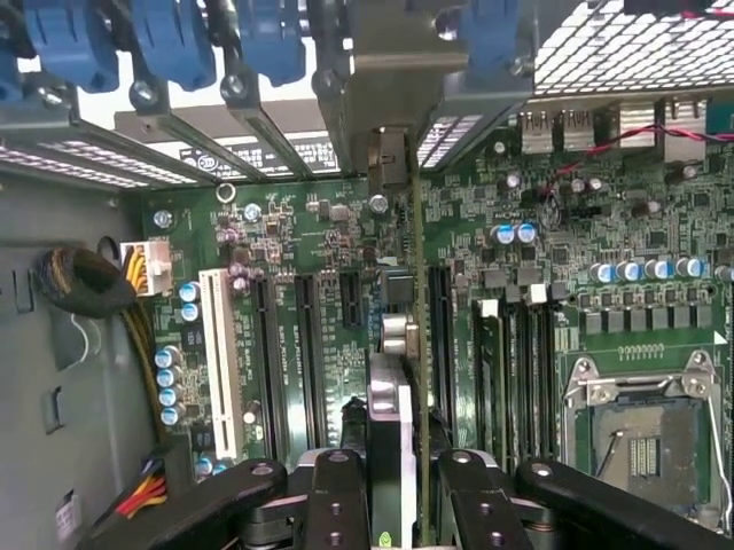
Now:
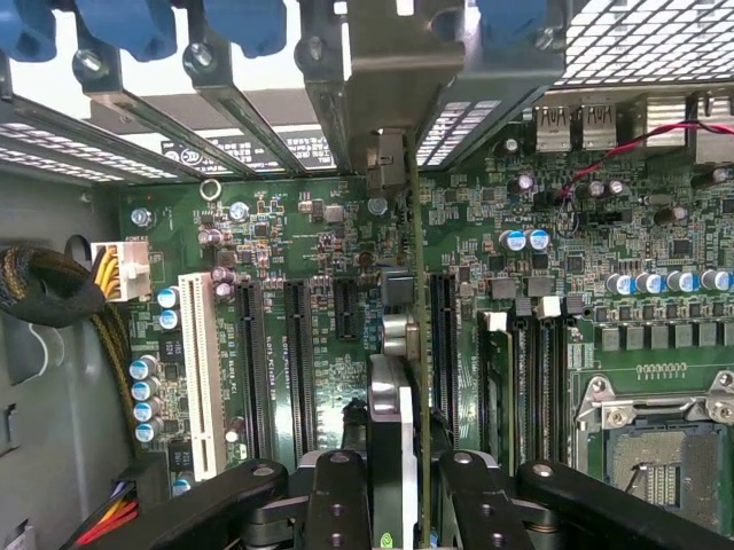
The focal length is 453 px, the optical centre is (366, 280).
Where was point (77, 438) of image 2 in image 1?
[111, 420]
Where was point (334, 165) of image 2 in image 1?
[338, 169]
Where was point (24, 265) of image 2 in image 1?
[69, 262]
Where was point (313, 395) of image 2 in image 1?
[323, 380]
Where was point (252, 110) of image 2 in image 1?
[270, 122]
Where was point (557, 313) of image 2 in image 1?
[544, 299]
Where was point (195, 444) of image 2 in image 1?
[216, 424]
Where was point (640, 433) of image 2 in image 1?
[622, 409]
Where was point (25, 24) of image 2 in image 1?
[98, 64]
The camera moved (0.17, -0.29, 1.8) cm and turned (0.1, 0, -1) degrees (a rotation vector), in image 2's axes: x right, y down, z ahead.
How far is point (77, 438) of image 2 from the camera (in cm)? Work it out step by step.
Match in image 1: (111, 420)
Lens distortion: small
Without the rotation = (111, 420) rotated by (-0.1, 0, 1) degrees = (108, 416)
Shift in x = 108 - 77 = 31 px
Pixels from centre = 108 - 366 = -258 px
Depth = (focal length × move right - pixels from centre × move ahead) / shift = (453 × 0.17 - (-258) × 1.8) / 31 = (77.01 - (-464.4)) / 31 = 541.41 / 31 = 17.5 cm
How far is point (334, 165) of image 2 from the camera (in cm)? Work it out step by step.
Match in image 1: (338, 169)
Lens distortion: small
Without the rotation = (338, 169) rotated by (-0.1, 0, 1) degrees = (340, 169)
Shift in x = 340 - 334 = 6 px, too small to triangulate
Depth by eye ≈ 17.2 cm
